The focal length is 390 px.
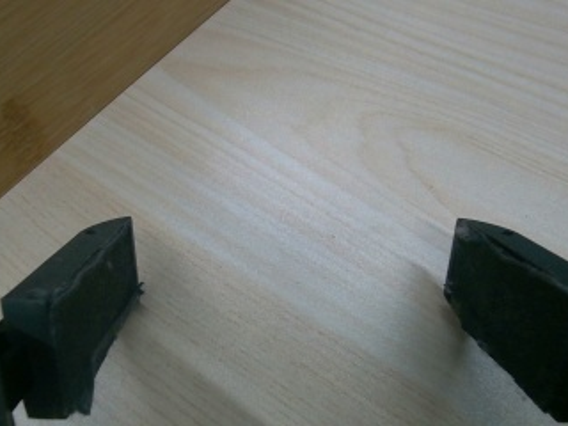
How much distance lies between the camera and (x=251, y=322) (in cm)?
9.8

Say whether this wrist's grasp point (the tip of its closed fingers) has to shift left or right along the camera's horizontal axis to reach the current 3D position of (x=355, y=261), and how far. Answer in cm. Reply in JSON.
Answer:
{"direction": "right", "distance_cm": 1.9}

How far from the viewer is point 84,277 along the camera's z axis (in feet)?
0.21

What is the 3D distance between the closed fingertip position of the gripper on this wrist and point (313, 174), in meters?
0.02

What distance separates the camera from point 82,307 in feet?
0.21

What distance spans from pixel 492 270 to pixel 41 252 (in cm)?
11.1

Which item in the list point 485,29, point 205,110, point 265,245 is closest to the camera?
point 265,245

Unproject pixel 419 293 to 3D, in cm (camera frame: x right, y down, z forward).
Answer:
(3.5, 2.1, 10.3)

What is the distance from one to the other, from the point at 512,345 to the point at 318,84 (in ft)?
0.33

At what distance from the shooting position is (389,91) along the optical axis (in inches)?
5.50

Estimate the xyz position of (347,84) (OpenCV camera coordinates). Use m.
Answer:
(0.022, -0.046, 0.141)

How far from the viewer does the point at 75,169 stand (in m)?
0.12

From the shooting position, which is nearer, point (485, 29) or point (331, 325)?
point (331, 325)

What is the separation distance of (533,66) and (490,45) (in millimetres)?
17

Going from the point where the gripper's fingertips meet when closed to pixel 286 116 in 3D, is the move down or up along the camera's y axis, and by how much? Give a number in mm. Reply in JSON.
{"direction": "up", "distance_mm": 39}

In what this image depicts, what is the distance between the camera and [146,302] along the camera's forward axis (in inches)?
3.88

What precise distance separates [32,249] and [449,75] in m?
0.15

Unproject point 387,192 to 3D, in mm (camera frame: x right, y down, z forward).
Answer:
(31, -6, 119)

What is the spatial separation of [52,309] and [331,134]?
98mm

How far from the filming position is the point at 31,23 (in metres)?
0.09

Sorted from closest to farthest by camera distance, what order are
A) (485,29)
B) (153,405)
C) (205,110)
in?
(153,405)
(205,110)
(485,29)

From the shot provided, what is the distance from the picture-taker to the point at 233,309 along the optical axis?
0.325 ft

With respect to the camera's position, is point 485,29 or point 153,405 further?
point 485,29

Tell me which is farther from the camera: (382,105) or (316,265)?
(382,105)

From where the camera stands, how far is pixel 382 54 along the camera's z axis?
14.9 centimetres

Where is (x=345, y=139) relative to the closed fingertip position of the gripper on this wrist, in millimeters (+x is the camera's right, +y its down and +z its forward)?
(19, -31, 16)

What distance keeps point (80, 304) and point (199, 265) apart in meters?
0.04
